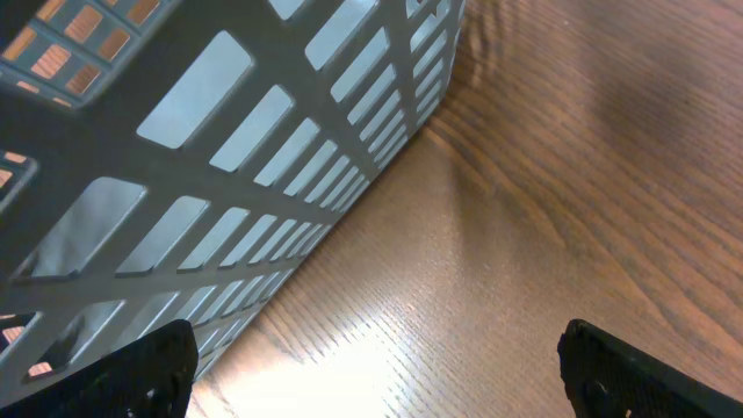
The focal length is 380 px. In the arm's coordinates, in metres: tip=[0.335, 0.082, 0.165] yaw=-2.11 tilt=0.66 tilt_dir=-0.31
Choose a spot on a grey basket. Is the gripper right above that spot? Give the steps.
Grey basket: pixel (213, 116)
Where the gripper would land: (417, 303)
Offset right in the picture ≈ -0.030 m
Offset up in the picture ≈ 0.051 m
Picture right, in the arm's axes = (cos(yaw), sin(yaw)) = (cos(-2.11), sin(-2.11)) = (-0.513, -0.858)
Picture up, in the arm's axes = (-sin(yaw), cos(yaw)) = (0.858, -0.513)
Move = offset right × picture right + offset up × picture up = -0.030 × (-0.513, -0.858) + 0.051 × (0.858, -0.513) = (0.059, 0.000) m
New position = tip + move = (0.335, 0.082) + (0.059, 0.000) = (0.394, 0.082) m
Distance to move = √(0.059² + 0.000²) = 0.059 m
Lined up (within 0.02 m)? 0.059 ≥ 0.02, so no
